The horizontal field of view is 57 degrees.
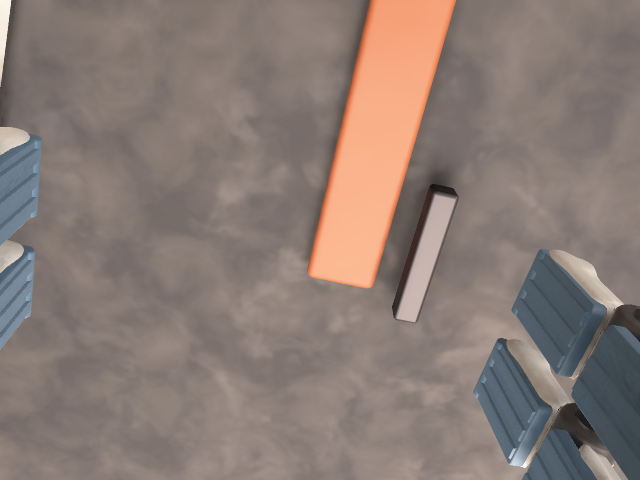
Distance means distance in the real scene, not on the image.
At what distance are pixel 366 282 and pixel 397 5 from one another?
0.611 ft

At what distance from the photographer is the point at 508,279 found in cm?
43.2

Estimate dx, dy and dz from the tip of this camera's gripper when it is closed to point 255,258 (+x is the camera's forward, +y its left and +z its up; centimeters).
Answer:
(28.2, 3.9, -0.4)

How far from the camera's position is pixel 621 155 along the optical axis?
39.2 cm

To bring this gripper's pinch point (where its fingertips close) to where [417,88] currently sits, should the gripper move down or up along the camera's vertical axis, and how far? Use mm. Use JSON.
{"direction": "up", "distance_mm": 105}

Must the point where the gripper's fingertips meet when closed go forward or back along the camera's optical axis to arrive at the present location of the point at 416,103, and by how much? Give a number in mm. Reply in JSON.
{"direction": "forward", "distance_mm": 221}

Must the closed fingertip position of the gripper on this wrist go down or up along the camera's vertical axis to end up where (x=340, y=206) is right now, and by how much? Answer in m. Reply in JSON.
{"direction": "up", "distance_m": 0.033}

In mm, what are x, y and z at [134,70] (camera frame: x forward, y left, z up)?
(376, 119, 109)

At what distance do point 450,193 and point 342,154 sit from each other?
0.244ft

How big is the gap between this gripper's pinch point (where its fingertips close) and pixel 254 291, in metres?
0.30

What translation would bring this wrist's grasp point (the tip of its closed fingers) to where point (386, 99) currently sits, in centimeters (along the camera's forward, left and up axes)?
(22.0, -5.1, 9.8)

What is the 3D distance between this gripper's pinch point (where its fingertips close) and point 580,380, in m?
0.07

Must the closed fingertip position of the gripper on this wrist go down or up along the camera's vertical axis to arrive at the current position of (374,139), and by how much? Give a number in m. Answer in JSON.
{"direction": "up", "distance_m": 0.075}

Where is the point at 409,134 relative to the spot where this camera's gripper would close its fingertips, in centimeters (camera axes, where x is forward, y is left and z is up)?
(22.9, -6.7, 7.8)

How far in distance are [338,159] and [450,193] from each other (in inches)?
2.99

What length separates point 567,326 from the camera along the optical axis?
5.11 inches

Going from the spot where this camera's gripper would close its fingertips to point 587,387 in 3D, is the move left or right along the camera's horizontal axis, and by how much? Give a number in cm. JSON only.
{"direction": "right", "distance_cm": 6.4}

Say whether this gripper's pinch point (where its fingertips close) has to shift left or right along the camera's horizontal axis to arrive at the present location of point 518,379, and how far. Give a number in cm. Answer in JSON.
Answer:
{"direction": "right", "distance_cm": 5.8}

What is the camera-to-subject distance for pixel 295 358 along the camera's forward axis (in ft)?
1.53

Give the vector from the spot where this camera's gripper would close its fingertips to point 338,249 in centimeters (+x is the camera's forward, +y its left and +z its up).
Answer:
(26.4, -2.2, 0.3)
